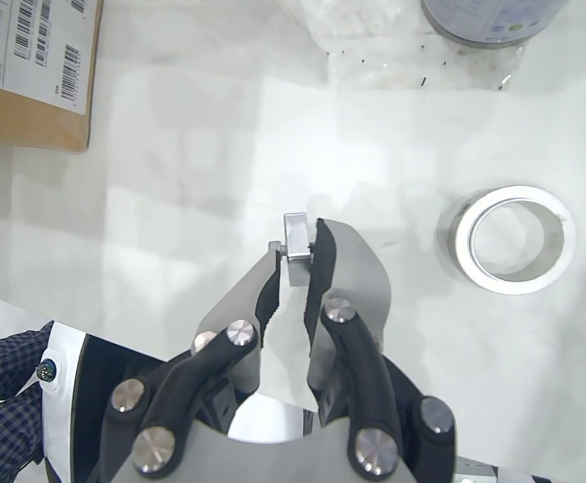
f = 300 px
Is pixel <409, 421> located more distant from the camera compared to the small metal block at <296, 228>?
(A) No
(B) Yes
A
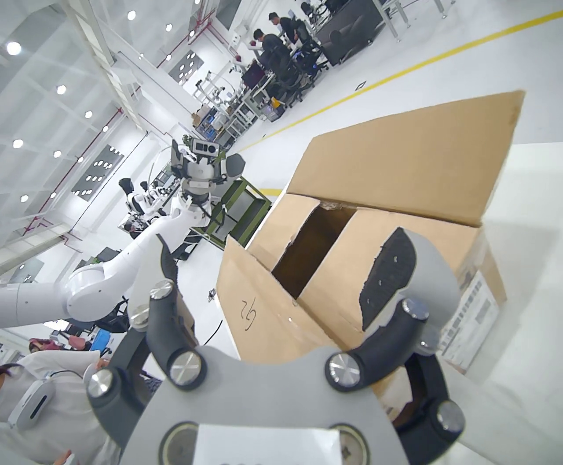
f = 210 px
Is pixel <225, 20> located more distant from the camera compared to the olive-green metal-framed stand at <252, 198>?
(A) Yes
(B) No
A
